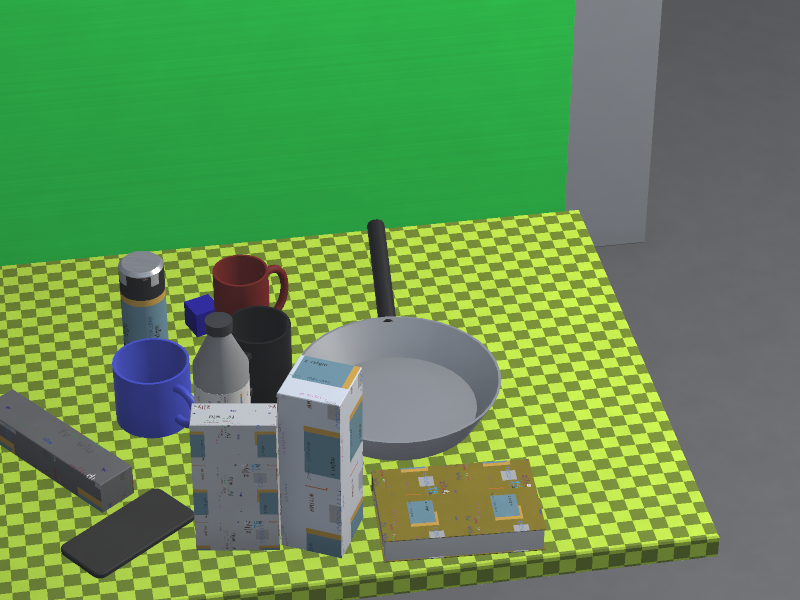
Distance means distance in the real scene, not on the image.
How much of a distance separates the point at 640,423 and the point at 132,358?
0.591 m

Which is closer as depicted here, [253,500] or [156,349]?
[253,500]

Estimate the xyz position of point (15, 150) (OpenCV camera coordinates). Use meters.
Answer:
(-0.488, -0.190, 3.141)

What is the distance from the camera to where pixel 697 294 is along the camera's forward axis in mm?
4291

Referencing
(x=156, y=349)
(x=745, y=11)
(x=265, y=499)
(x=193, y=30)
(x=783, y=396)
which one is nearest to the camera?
(x=265, y=499)

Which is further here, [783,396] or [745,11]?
[745,11]

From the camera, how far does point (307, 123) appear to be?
319.5 cm

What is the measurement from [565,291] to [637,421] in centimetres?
26.7

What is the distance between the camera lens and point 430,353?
2.941m

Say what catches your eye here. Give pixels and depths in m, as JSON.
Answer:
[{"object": "book", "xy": [457, 510], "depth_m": 2.682}, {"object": "box", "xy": [235, 476], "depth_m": 2.611}]

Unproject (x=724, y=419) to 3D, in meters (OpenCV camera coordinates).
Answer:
(0.526, 0.194, 4.008)

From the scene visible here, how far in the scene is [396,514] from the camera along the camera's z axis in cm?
267.6

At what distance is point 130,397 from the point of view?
2.801m

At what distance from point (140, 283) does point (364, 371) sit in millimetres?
285

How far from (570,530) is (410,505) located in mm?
177

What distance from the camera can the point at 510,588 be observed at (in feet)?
12.066

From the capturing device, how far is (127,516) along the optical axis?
270.5 centimetres

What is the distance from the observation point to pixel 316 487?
102.94 inches
